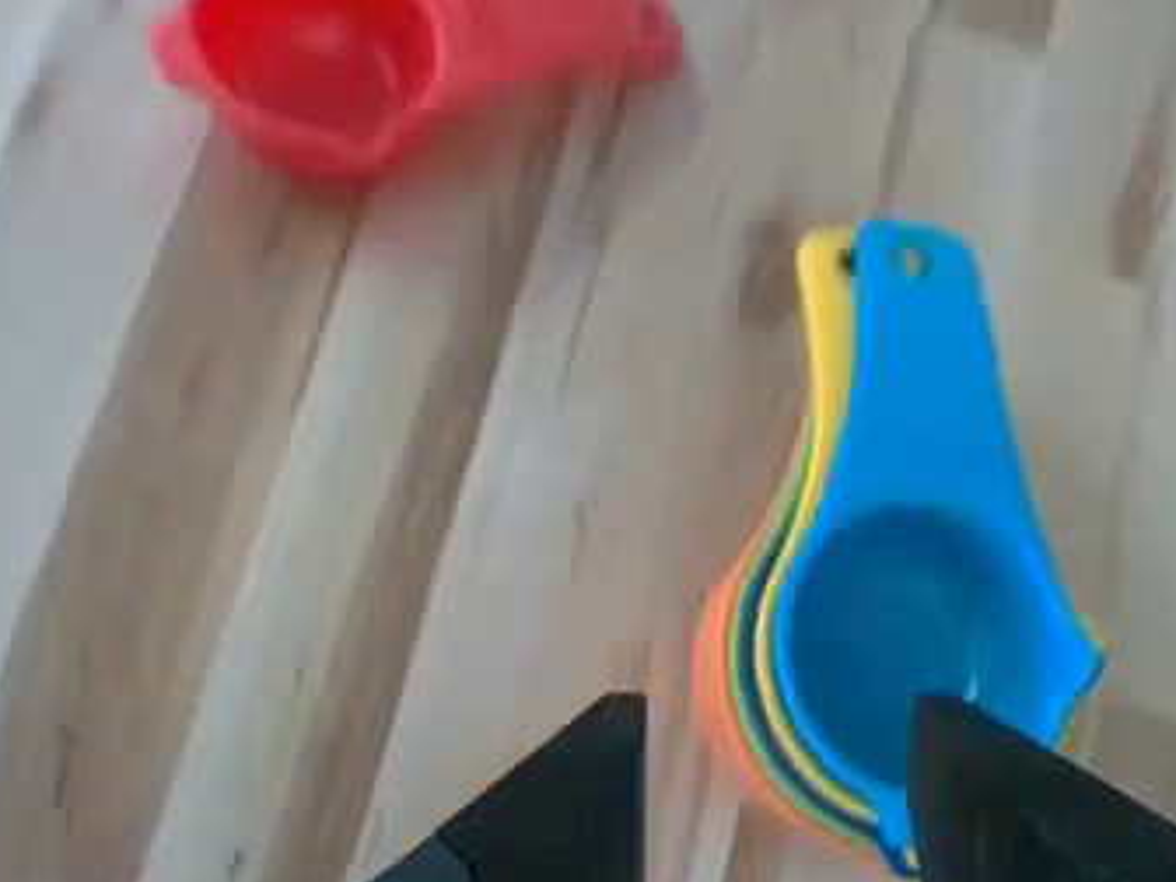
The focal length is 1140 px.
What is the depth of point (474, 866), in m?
0.07
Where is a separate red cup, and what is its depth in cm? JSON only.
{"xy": [351, 50], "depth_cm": 29.2}
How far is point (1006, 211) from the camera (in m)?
0.34
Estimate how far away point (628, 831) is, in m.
0.09
